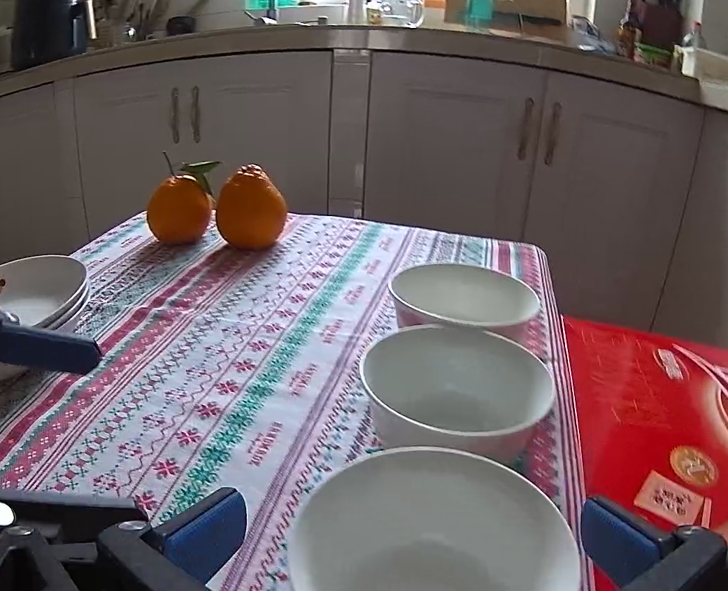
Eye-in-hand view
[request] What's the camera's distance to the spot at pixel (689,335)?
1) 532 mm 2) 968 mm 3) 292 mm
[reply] 2
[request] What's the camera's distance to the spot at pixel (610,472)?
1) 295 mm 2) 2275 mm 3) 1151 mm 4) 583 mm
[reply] 1
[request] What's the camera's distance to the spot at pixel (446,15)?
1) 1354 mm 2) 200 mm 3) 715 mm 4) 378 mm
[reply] 1
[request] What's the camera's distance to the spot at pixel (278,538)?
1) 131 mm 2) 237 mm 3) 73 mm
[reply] 2
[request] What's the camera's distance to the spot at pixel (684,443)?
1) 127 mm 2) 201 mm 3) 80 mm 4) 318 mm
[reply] 4
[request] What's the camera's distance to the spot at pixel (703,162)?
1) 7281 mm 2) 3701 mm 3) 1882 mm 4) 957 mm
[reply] 4
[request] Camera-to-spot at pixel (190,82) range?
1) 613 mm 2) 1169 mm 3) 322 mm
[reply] 2
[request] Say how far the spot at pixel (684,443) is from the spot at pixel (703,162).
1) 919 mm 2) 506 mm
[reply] 1
